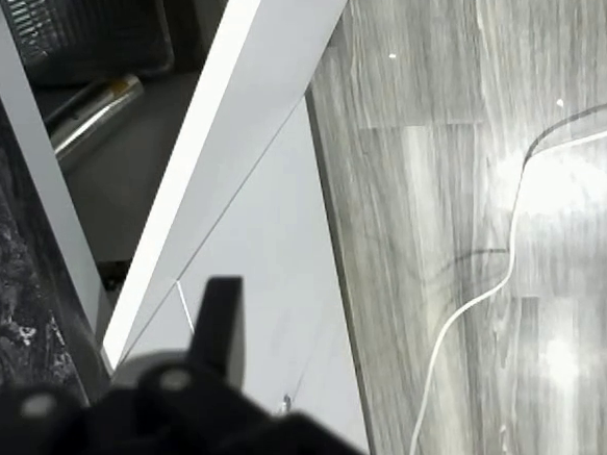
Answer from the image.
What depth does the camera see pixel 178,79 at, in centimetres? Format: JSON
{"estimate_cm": 143.2}

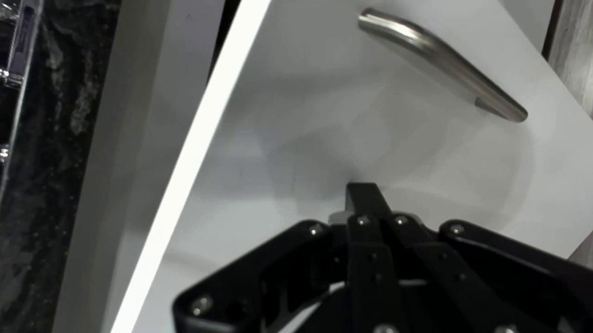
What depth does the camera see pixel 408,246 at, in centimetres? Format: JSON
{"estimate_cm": 10.8}

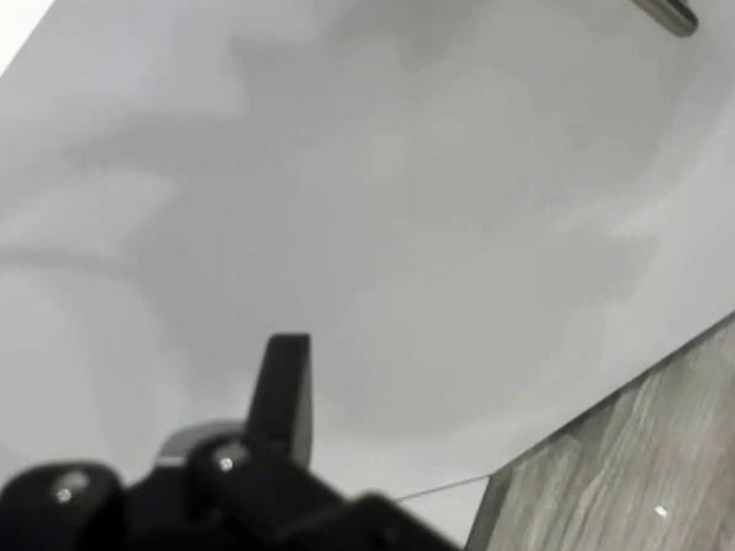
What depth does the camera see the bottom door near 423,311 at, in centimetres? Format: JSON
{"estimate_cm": 39.6}

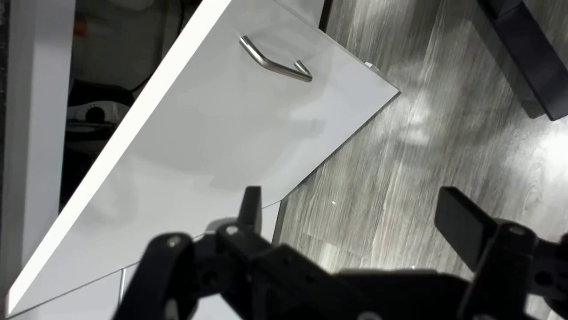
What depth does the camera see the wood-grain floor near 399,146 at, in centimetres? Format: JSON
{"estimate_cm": 95.7}

